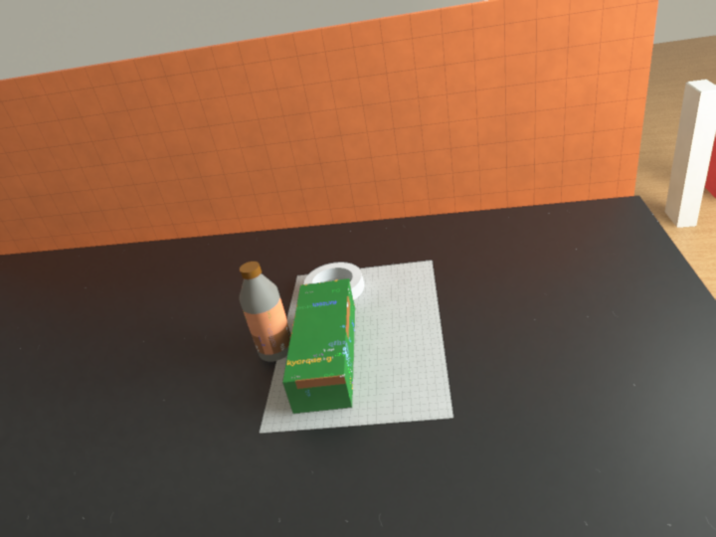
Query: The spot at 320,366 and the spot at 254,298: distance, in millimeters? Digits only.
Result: 152
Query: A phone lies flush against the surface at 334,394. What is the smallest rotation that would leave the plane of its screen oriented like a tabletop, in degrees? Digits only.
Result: 90
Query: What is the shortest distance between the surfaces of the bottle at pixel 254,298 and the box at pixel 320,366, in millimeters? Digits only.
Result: 16
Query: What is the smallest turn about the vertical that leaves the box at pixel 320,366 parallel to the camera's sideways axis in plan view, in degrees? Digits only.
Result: 89
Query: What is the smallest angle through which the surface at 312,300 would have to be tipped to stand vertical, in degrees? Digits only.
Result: 90
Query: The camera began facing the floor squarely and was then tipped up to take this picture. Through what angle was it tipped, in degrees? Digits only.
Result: 58
